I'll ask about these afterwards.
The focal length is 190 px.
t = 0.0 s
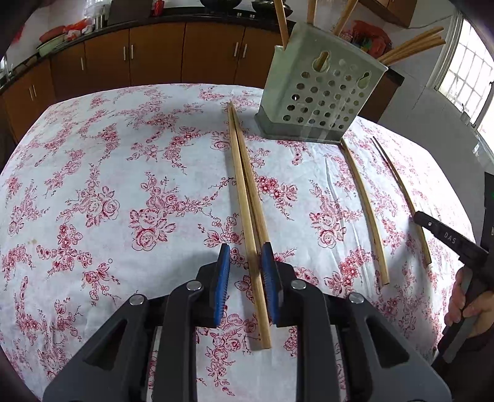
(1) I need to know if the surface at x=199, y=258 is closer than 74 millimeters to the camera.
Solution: nope
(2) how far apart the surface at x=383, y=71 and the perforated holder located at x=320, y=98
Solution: 101 millimeters
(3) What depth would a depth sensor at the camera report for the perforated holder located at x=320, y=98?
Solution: 183 millimeters
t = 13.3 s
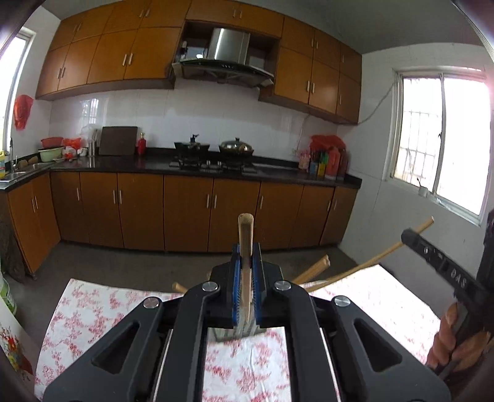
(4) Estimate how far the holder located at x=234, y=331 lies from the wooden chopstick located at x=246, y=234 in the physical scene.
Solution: 359 millimeters
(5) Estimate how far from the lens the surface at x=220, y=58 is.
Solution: 1311 millimeters
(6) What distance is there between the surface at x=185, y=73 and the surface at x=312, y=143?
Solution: 1573 millimeters
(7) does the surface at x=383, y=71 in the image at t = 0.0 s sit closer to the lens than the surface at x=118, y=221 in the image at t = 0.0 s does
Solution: nope
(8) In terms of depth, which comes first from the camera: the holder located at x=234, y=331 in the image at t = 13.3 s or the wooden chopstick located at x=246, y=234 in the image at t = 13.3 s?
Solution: the wooden chopstick
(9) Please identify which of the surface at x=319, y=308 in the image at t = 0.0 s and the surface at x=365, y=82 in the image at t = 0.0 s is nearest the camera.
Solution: the surface at x=319, y=308 in the image at t = 0.0 s
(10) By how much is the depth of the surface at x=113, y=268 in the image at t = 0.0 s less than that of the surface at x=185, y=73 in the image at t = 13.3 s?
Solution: 1276 millimeters
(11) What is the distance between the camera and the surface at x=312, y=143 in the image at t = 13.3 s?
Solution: 2080 millimeters
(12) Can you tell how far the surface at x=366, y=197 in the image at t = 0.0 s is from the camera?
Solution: 192 millimeters
